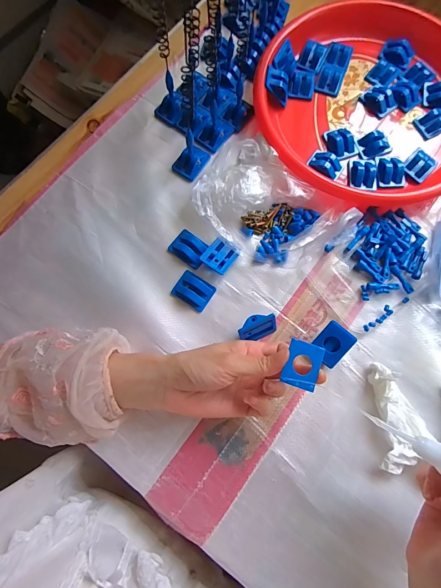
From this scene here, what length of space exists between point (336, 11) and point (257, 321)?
0.440m

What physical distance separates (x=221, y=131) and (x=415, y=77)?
0.286m

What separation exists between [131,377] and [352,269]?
0.282 m

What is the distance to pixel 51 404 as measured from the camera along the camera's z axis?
0.892ft

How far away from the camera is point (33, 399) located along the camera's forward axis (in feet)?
0.928

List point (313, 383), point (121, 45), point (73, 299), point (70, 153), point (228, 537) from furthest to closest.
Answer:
point (121, 45)
point (70, 153)
point (73, 299)
point (228, 537)
point (313, 383)

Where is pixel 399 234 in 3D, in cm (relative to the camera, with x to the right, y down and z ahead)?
(21.9, -7.3, 38.6)

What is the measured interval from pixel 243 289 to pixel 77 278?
19.8 centimetres

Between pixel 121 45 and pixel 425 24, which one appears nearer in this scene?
pixel 425 24

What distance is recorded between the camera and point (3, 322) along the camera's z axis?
1.182 feet

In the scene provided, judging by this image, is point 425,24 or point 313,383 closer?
point 313,383

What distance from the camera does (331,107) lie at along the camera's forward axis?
0.434 metres

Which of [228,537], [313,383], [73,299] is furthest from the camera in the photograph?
[73,299]

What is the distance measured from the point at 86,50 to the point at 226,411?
1.185m

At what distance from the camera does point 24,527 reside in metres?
0.272

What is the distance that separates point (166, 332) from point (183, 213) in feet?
0.496

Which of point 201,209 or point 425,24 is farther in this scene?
point 425,24

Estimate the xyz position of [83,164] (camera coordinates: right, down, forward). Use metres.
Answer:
(-0.179, -0.169, 0.410)

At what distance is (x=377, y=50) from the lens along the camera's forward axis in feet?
1.494

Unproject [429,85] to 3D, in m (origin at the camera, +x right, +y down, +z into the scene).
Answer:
(0.290, -0.288, 0.437)

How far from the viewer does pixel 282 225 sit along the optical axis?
0.390 m

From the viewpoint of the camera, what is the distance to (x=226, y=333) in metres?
0.365

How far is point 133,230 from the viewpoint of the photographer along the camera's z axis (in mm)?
390
